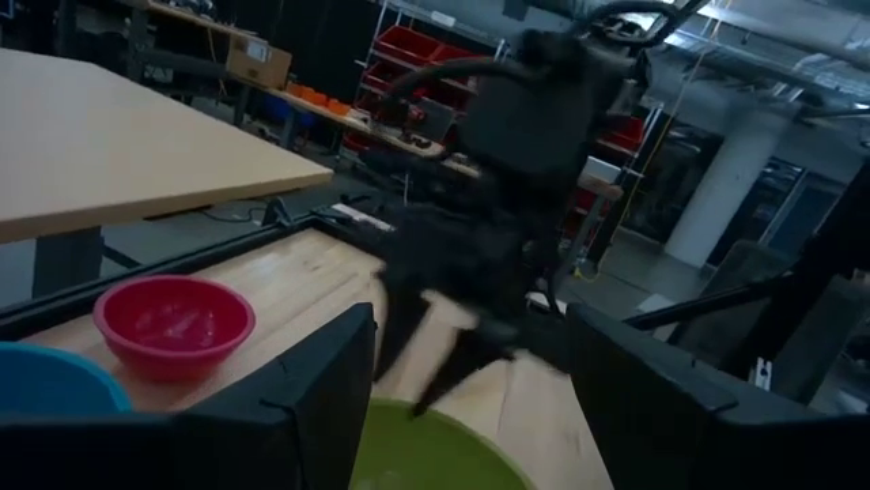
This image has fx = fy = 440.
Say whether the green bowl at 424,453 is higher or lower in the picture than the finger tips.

Lower

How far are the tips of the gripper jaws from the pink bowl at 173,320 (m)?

Approx. 0.394 m

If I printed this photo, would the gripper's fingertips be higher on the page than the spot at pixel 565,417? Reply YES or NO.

YES

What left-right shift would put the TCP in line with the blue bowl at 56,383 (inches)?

Left 9.8 in

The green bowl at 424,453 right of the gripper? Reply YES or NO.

NO

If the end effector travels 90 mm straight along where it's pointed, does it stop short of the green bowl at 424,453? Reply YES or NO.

YES

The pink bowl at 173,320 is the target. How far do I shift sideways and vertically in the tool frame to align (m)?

Left 0.257 m; down 0.145 m

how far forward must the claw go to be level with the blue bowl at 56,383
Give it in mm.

Approx. 129 mm

